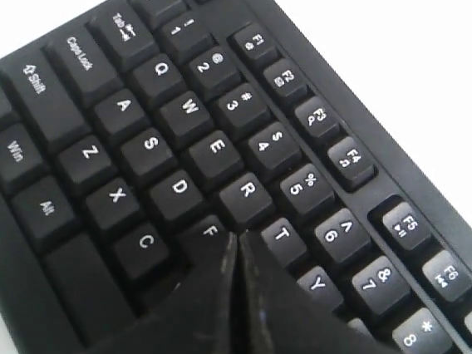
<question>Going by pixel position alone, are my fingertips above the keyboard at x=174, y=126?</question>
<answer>No</answer>
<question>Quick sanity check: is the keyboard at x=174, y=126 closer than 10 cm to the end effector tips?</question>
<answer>Yes</answer>
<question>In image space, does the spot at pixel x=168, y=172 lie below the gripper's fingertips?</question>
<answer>No</answer>
